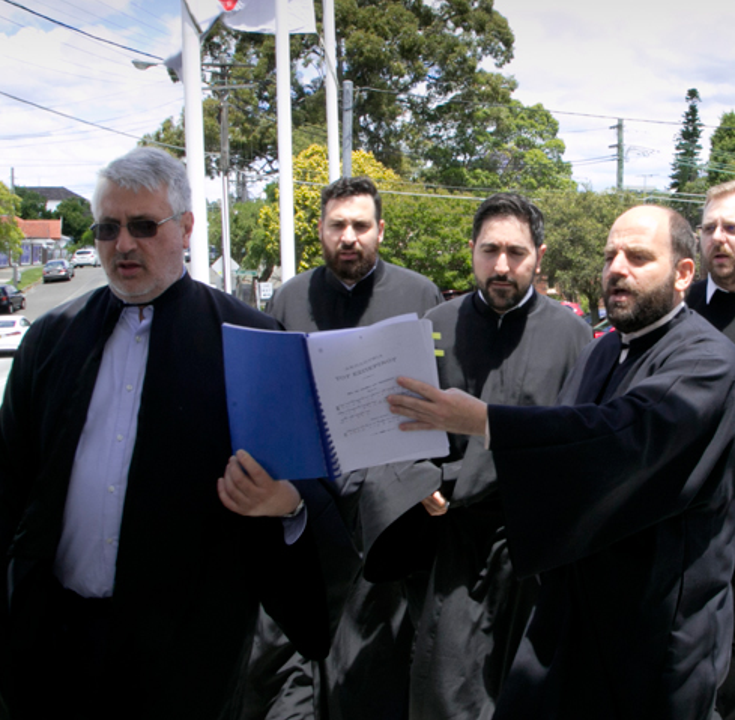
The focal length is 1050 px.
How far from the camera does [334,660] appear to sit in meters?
3.72

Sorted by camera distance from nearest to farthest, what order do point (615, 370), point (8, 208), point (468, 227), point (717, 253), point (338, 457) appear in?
point (338, 457) → point (615, 370) → point (717, 253) → point (468, 227) → point (8, 208)

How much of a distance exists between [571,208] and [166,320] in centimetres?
3575

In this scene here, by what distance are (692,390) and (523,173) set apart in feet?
167

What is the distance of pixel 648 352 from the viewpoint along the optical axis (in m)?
2.69

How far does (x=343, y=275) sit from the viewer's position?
4049 millimetres

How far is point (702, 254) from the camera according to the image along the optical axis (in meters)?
3.63

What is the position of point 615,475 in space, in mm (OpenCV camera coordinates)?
(568, 265, 2363)

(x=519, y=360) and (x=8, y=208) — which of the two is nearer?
(x=519, y=360)

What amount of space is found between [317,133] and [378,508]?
39.1 m

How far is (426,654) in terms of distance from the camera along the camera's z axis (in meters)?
3.39

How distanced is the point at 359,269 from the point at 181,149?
41314 mm

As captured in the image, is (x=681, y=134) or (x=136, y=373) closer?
(x=136, y=373)

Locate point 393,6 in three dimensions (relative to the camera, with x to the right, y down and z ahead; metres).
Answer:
(0.99, -13.25, 39.74)

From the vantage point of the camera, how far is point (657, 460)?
2.39 m

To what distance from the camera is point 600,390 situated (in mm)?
2844

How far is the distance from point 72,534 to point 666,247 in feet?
5.43

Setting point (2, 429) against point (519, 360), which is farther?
point (519, 360)

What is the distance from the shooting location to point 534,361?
144 inches

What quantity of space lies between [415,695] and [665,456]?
144 cm

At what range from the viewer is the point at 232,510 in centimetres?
234

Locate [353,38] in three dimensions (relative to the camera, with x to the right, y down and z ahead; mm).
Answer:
(-464, -11786, 38912)

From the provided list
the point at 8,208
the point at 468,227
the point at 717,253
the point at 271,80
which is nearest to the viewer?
the point at 717,253
